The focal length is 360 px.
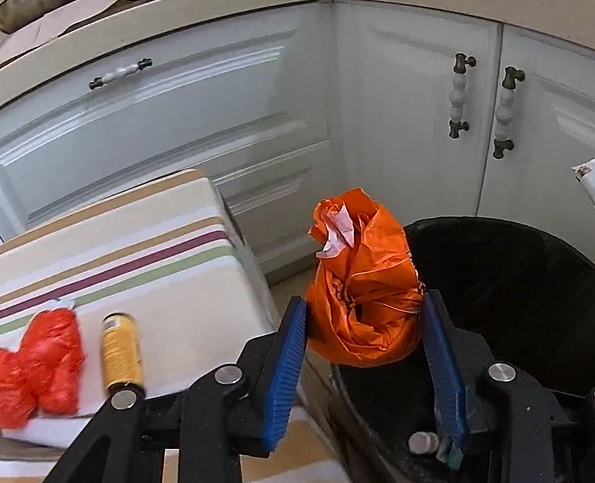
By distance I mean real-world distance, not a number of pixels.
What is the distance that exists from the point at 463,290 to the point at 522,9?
320 mm

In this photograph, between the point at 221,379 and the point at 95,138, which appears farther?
the point at 95,138

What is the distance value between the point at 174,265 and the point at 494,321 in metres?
0.35

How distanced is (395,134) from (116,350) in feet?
1.86

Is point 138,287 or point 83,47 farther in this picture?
point 83,47

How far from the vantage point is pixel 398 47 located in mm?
493

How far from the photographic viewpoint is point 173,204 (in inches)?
12.73

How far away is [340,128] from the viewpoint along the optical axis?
787 mm

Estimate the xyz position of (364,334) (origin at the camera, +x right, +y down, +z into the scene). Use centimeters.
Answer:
(2.0, 2.9, 10.7)

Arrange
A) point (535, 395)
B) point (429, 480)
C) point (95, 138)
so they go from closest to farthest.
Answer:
1. point (535, 395)
2. point (429, 480)
3. point (95, 138)

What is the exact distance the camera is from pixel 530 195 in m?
0.38

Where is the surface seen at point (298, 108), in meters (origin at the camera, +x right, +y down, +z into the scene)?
(-0.003, -0.275, 0.717)

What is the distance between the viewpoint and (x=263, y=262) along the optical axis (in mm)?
934

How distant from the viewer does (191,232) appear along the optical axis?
286 mm

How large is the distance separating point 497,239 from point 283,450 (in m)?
0.30

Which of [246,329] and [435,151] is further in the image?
[435,151]

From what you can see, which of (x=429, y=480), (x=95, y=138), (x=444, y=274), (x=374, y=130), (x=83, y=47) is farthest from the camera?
(x=374, y=130)

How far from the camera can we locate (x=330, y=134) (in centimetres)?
78.6

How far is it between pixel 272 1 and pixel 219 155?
0.32 meters

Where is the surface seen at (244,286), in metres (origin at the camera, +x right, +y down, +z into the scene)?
(-0.035, 0.030, 0.235)

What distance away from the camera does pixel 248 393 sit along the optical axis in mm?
80

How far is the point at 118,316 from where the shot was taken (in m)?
0.20

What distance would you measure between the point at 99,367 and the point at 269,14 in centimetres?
61.8
